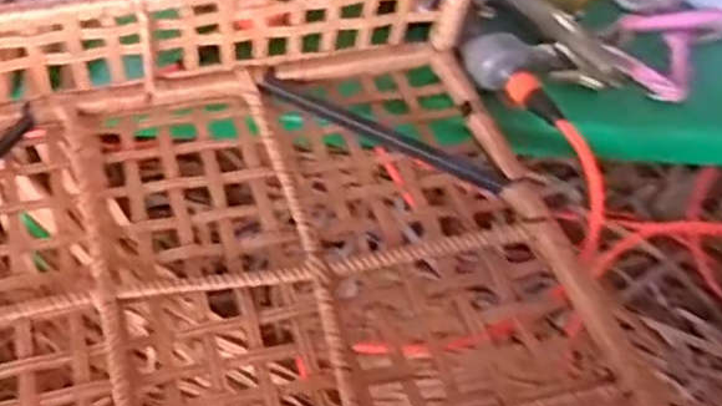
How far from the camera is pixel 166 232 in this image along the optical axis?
687 millimetres

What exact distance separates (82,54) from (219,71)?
139 mm

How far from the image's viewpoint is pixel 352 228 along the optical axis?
741 millimetres

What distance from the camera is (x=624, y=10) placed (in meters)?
1.00

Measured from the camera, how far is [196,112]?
0.78 metres

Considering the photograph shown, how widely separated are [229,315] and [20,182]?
0.25 m

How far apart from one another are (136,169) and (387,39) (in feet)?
1.00

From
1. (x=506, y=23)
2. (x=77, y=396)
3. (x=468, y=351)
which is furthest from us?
(x=506, y=23)

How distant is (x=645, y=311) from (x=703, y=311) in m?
0.10

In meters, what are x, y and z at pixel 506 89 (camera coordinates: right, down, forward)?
(0.135, -0.112, 0.846)

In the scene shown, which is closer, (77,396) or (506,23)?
(77,396)

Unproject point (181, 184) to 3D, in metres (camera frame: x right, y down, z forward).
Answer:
(-0.167, -0.017, 0.729)

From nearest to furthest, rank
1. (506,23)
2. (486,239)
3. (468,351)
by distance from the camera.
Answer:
1. (468,351)
2. (486,239)
3. (506,23)

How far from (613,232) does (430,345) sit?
828 mm

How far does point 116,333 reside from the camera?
0.61 metres

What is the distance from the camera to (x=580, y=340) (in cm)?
69.5

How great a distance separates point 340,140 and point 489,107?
0.17 metres

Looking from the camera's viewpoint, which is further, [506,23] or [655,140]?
[506,23]

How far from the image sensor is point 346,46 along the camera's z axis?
85.1 centimetres

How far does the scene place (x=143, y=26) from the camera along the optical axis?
72.1 cm

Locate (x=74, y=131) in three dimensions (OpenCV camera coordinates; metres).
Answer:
(-0.277, -0.070, 0.740)

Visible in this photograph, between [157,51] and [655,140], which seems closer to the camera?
[157,51]

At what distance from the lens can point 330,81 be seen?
84.0cm
